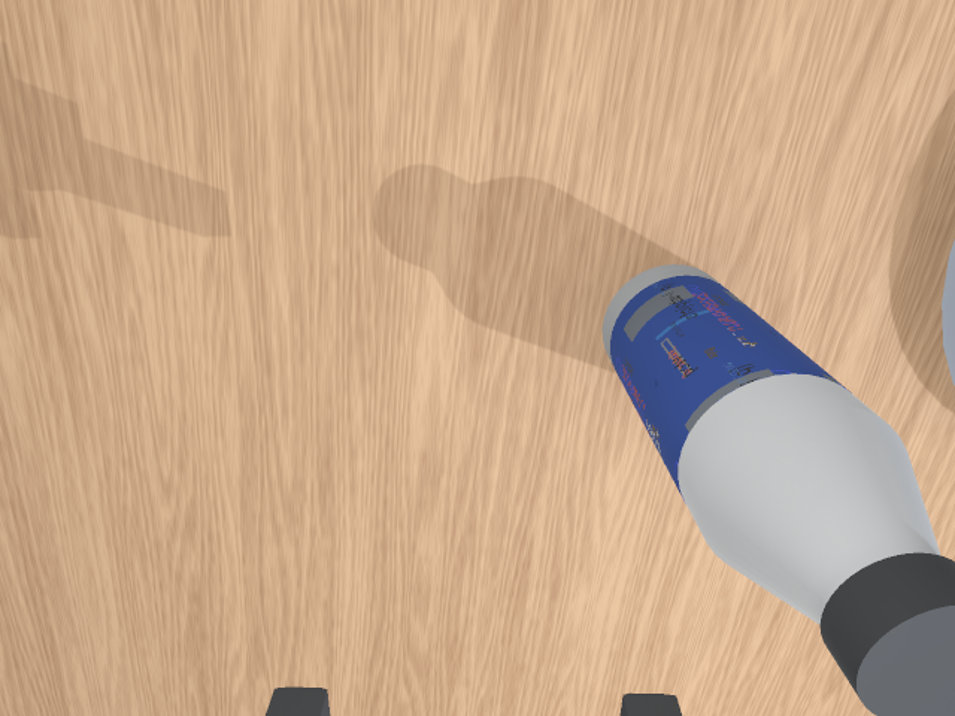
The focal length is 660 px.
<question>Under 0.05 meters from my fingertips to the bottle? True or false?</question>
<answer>false</answer>
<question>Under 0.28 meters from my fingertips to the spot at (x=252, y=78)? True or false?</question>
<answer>true</answer>
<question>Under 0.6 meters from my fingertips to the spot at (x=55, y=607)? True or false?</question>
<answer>true</answer>
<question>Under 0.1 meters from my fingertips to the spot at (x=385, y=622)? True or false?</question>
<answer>false</answer>
